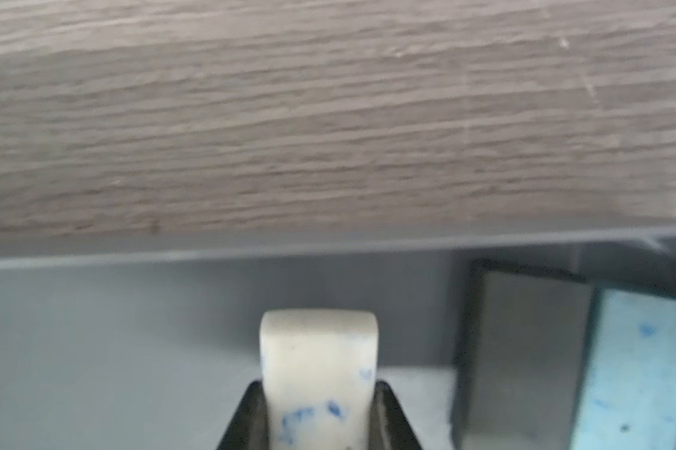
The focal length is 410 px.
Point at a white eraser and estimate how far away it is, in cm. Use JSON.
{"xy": [319, 345], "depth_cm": 8.2}
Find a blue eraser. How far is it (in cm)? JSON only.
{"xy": [648, 330], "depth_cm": 9.2}
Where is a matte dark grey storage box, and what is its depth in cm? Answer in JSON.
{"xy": [10, 383], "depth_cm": 11.8}
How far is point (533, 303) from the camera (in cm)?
9.2
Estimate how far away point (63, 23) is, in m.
0.106
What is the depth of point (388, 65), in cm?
10.2
